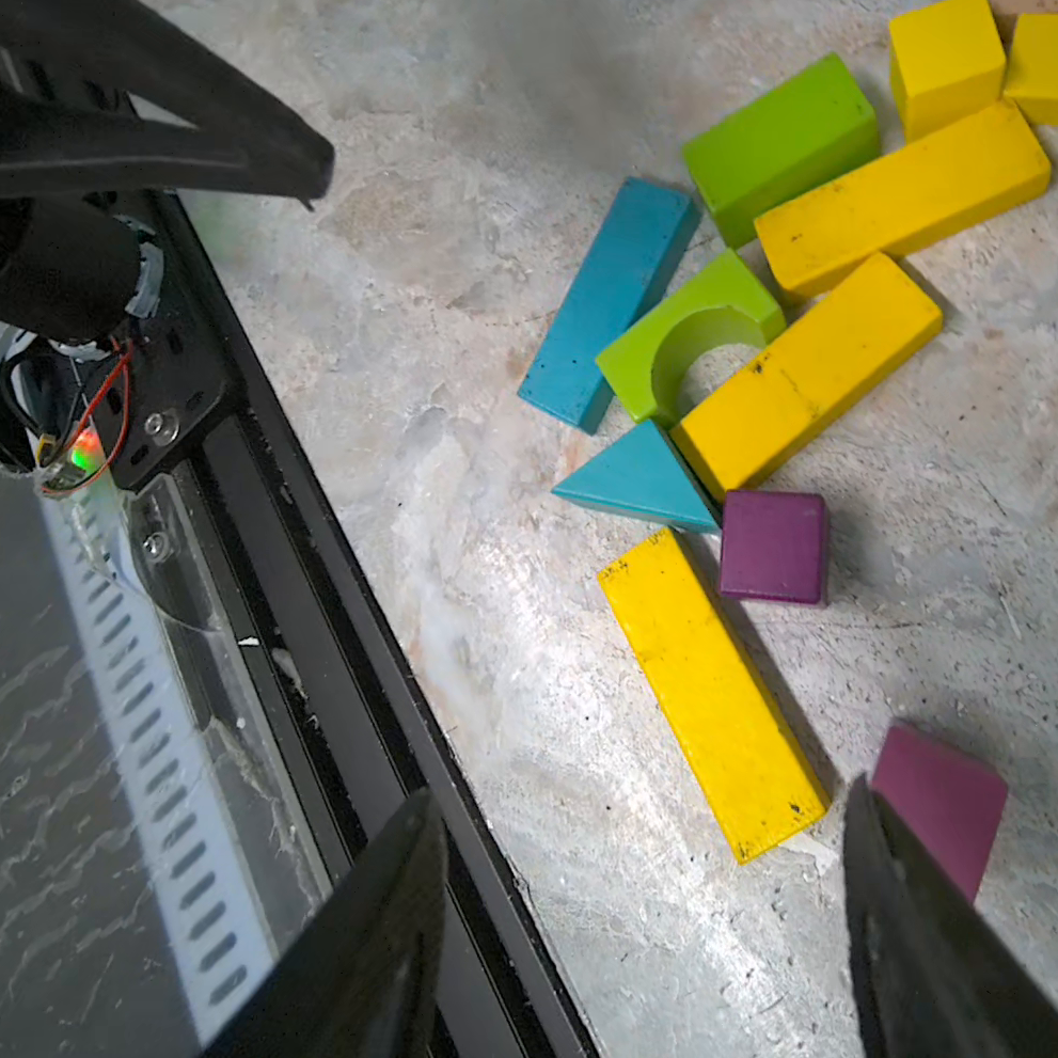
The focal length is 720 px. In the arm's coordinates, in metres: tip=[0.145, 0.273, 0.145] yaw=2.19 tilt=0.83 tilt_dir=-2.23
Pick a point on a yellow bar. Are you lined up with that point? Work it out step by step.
Yellow bar: at (753, 774)
Spot straight below the gripper: (763, 749)
Error right in the image ~ -0.003 m
Error up in the image ~ -0.006 m
Image right, in the arm's axes = (cos(yaw), sin(yaw)) = (cos(2.19), sin(2.19)) = (-0.580, 0.814)
Image up, in the arm's axes = (-sin(yaw), cos(yaw)) = (-0.814, -0.580)
Move = error right * image right + error up * image up = -0.003 * (-0.580, 0.814) + (-0.006) * (-0.814, -0.580) = (0.007, 0.001) m
Goal = tip + move = (0.145, 0.273) + (0.007, 0.001) = (0.152, 0.274) m
Length of the move = sqrt(0.007**2 + 0.001**2) = 0.007 m
Lined up (within 0.02 m)? 0.007 < 0.02, so yes
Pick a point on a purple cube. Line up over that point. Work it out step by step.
Purple cube: at (774, 525)
Spot straight below the gripper: (763, 749)
Error right in the image ~ 0.009 m
Error up in the image ~ 0.059 m
Image right, in the arm's axes = (cos(yaw), sin(yaw)) = (cos(2.19), sin(2.19)) = (-0.580, 0.814)
Image up, in the arm's axes = (-sin(yaw), cos(yaw)) = (-0.814, -0.580)
Move = error right * image right + error up * image up = 0.009 * (-0.580, 0.814) + 0.059 * (-0.814, -0.580) = (-0.053, -0.027) m
Goal = tip + move = (0.145, 0.273) + (-0.053, -0.027) = (0.092, 0.246) m
Length of the move = sqrt((-0.053)**2 + (-0.027)**2) = 0.059 m
Lined up already (within 0.02 m)? 0.059 >= 0.02, so no
